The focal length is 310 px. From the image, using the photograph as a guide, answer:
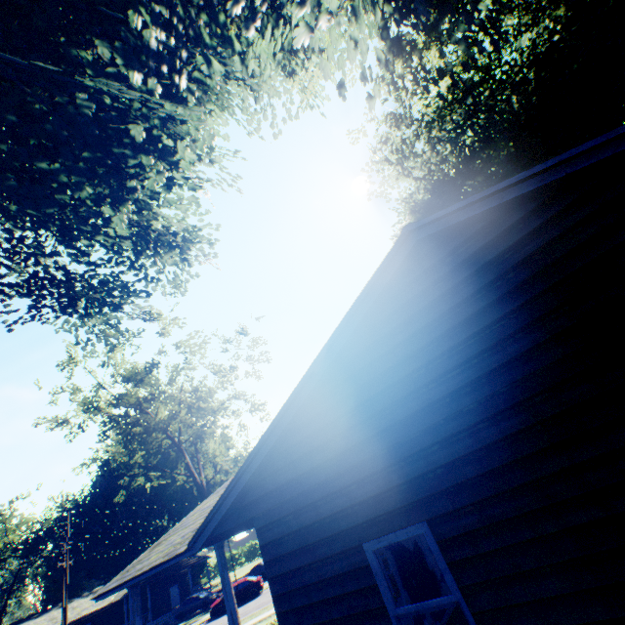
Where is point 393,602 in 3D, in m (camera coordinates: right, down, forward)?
(1.03, 3.70, 4.00)

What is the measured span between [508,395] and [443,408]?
0.76 metres

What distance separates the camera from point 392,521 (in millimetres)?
4176

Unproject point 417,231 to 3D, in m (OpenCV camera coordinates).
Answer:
(1.42, -1.09, 4.22)

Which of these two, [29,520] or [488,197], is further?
[29,520]

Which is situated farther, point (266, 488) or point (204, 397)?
point (204, 397)

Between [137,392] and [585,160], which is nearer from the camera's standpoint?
[585,160]

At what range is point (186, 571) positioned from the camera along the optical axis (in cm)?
4431

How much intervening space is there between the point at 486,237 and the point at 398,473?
3.38 meters

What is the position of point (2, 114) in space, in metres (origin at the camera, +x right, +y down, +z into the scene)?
(-8.34, -5.32, 8.41)

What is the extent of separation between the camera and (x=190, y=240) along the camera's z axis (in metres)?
23.6

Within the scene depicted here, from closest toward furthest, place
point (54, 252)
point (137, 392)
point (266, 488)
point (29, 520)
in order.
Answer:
point (266, 488)
point (54, 252)
point (137, 392)
point (29, 520)

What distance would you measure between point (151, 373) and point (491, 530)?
20046 mm

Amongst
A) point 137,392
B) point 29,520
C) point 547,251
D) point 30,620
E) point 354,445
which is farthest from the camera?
point 29,520

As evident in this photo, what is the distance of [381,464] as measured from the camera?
14.5 feet

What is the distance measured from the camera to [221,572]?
9234 millimetres

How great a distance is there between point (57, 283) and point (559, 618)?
22247mm

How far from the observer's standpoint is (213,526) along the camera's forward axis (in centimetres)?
551

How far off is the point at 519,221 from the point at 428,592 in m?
8.61

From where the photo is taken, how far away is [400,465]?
4.25 metres

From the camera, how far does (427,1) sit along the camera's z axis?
7035 mm

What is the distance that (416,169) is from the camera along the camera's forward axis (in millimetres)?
19062

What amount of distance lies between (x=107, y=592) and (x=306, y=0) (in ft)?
40.8
